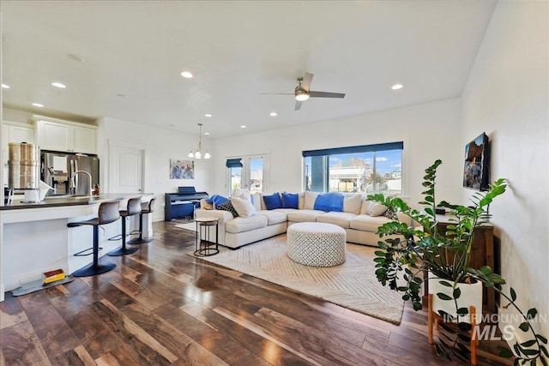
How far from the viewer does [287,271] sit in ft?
9.66

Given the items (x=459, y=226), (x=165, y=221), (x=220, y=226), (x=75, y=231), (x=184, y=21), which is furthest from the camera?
(x=165, y=221)

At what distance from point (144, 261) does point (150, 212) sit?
130 centimetres

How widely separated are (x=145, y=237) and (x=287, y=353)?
13.0ft

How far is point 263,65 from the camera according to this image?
9.66ft

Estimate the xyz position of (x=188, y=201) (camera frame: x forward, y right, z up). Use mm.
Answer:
(7008, -2700, -591)

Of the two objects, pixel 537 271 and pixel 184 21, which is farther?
pixel 184 21

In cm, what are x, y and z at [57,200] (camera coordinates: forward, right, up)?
(286, -276, -22)

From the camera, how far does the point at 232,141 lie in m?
7.65

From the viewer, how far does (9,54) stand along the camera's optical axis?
269 centimetres

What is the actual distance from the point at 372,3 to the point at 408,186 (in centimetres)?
373

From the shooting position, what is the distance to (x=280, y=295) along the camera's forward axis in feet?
7.63

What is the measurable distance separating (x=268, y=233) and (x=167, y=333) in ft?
9.58

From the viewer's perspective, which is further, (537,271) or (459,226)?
(459,226)

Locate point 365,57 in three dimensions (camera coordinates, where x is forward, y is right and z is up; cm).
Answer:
(278, 113, 155)

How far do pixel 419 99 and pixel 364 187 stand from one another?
2080 mm

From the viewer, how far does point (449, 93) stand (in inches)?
155

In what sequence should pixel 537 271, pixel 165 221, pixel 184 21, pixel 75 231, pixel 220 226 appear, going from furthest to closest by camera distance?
pixel 165 221, pixel 220 226, pixel 75 231, pixel 184 21, pixel 537 271

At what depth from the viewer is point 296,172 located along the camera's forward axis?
625 centimetres

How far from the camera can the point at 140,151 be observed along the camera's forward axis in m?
6.17

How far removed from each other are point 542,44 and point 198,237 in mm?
4845

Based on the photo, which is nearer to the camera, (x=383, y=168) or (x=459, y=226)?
(x=459, y=226)

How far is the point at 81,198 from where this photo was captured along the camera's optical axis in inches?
126
